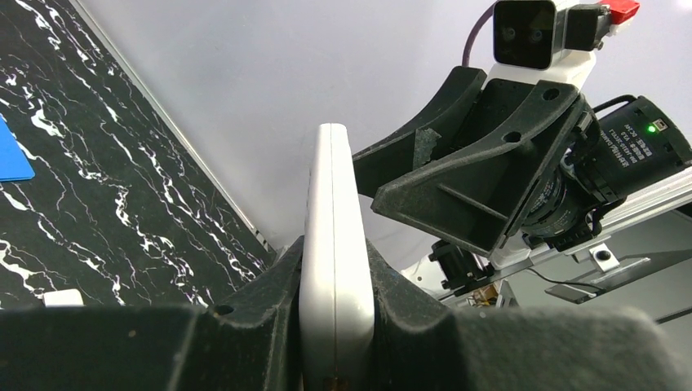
distance camera to the spot at pixel column 306, row 312	7.5cm
distance camera to the spot at pixel column 472, row 120	22.6cm
distance camera to the spot at pixel column 402, row 234	83.2cm
distance camera to the spot at pixel column 268, row 219	84.9cm
distance camera to the spot at pixel column 310, row 274	8.1cm
distance camera to the spot at pixel column 315, row 226	9.9cm
depth reading for the spot at pixel column 18, row 233	36.5cm
